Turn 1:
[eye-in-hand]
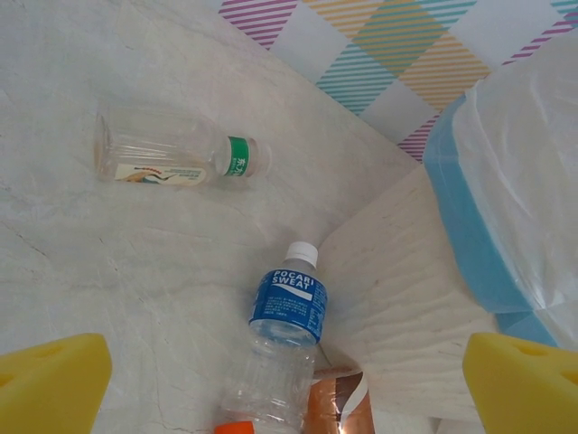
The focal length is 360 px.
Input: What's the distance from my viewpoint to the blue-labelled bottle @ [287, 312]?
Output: 287 mm
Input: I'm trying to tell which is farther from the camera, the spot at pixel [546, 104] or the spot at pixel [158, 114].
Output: the spot at pixel [158, 114]
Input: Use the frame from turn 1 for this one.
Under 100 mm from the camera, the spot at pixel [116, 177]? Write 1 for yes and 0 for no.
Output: 0
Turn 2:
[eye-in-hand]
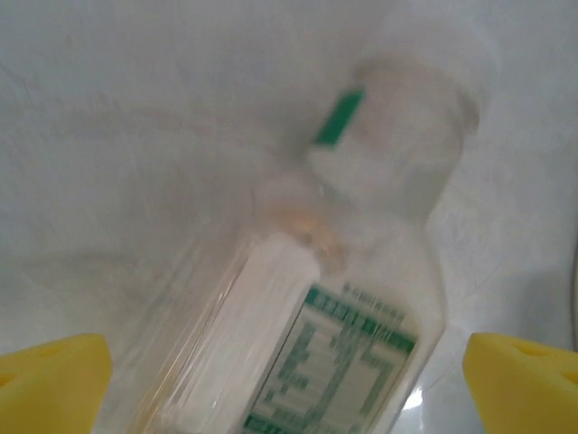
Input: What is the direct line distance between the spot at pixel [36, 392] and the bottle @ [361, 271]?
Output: 107 mm
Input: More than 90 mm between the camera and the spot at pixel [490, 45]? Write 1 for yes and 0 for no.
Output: 1
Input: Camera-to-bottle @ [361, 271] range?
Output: 139 mm
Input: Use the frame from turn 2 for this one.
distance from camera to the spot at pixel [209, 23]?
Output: 117 mm
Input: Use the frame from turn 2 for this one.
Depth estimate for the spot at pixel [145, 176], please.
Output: 115 mm
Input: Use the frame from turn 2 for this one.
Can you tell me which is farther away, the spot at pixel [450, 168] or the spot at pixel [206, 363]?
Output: the spot at pixel [450, 168]
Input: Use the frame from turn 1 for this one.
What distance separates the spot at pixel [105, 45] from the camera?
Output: 373 mm
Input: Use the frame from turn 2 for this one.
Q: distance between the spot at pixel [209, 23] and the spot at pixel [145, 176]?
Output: 55 mm
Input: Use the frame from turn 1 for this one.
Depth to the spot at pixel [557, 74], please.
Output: 182 mm
